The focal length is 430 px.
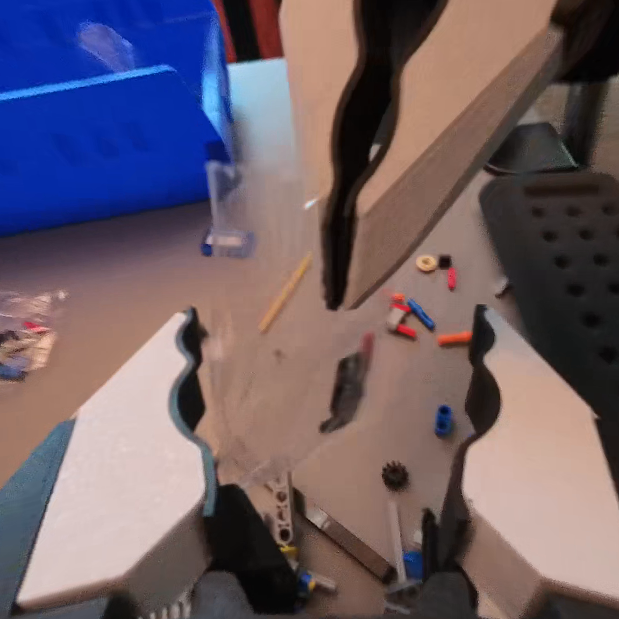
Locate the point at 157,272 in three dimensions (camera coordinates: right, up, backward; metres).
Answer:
(-0.106, 0.024, -0.321)

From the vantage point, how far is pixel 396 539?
190 millimetres

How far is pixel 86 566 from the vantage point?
0.060 m

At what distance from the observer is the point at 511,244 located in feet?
0.893

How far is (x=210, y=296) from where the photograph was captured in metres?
0.302

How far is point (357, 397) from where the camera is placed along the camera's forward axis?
244mm

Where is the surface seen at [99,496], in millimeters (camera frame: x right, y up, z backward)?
(-34, -31, -71)

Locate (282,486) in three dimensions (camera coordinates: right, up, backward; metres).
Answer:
(-0.012, -0.087, -0.204)

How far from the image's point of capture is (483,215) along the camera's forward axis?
1.031 feet

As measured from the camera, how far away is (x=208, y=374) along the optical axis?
0.863 ft

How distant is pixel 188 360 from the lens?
10.5cm

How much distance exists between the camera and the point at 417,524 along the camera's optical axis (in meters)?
0.198
